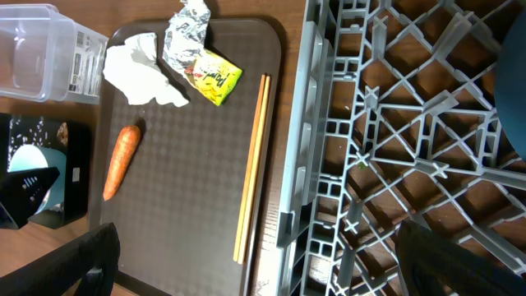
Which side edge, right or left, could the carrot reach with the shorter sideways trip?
left

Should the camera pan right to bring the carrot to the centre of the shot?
no

